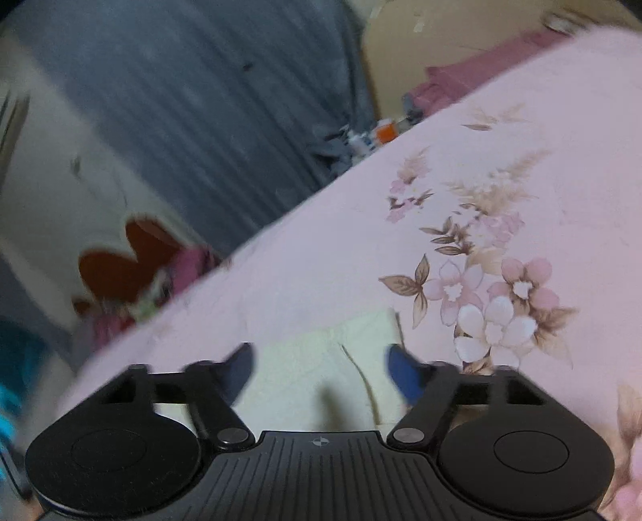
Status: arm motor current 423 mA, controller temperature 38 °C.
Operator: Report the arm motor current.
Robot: The arm motor current is 423 mA.
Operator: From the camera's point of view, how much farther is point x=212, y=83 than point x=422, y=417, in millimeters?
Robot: 1016
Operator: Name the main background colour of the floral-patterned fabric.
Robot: The floral-patterned fabric is mostly pale pink.
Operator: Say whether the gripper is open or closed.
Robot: The gripper is open, with its two sides spread apart.
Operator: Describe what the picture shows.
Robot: A black two-sided gripper is held over a surface covered in floral fabric with a pale folded cloth on it, while a grey-blue curtain and a brown heart-shaped object appear in the blurry background.
